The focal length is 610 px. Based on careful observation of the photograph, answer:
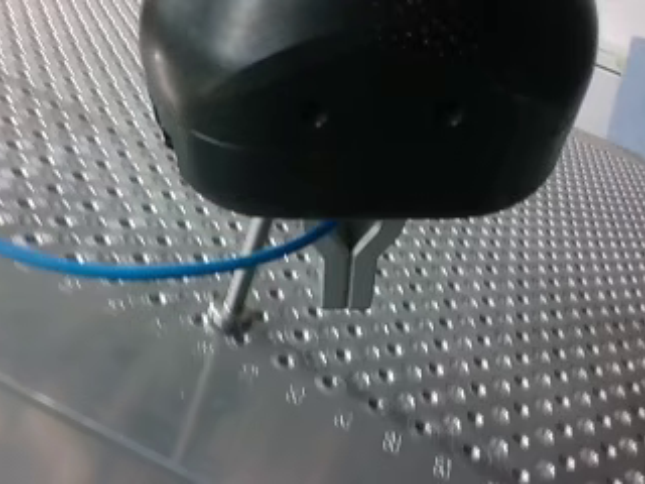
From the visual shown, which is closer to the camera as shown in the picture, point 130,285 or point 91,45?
point 130,285

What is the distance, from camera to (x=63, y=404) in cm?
19.3

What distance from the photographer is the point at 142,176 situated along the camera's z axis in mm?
333

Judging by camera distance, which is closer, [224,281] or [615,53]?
[224,281]

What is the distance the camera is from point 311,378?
244 millimetres

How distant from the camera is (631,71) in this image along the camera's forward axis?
3.744 feet

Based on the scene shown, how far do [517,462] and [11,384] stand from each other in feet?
0.617

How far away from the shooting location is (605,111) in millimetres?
1107

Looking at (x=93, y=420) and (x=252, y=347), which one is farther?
(x=252, y=347)

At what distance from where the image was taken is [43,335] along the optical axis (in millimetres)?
214

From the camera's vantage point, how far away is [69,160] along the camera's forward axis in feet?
1.058

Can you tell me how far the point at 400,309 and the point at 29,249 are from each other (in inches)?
6.81

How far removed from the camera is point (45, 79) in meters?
0.396

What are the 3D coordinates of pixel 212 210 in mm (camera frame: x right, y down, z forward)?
(-59, -17, 327)

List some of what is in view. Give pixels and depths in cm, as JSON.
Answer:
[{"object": "post", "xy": [246, 273], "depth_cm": 24.3}]

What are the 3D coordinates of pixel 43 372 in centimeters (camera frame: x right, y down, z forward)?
(-9.3, 4.3, 20.1)

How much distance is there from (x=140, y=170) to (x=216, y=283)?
101 millimetres

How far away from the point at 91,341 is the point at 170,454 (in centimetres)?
5.5
